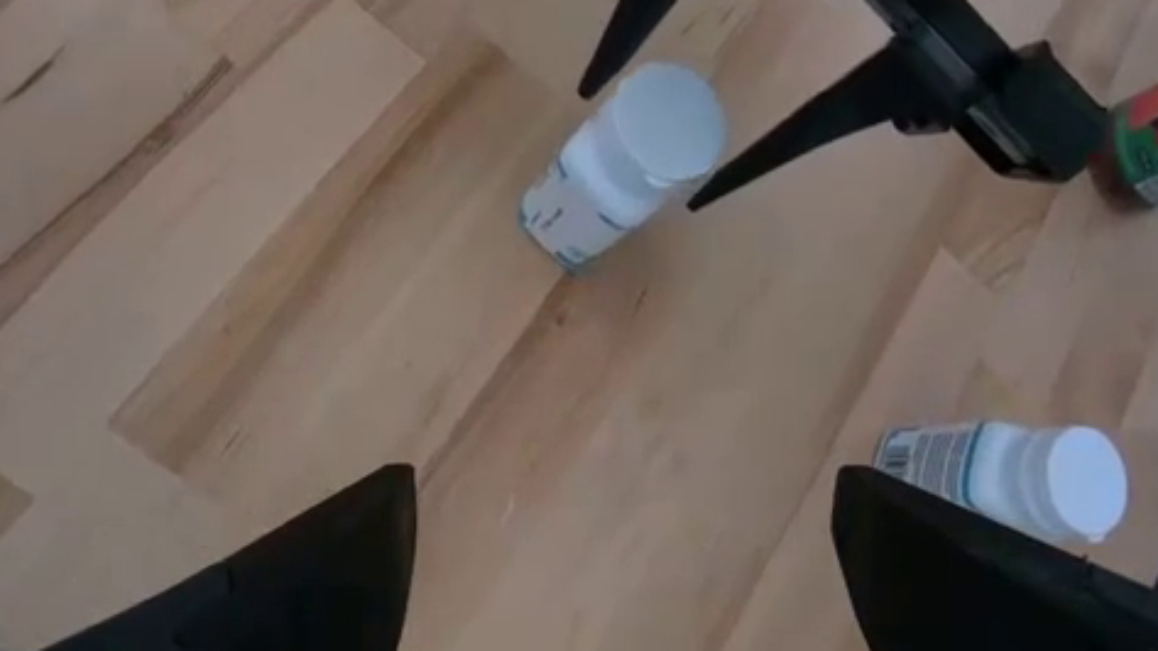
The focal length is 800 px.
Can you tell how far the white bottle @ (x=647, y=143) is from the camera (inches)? 9.5 in
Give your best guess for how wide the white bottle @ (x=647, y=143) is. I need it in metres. 0.035 m
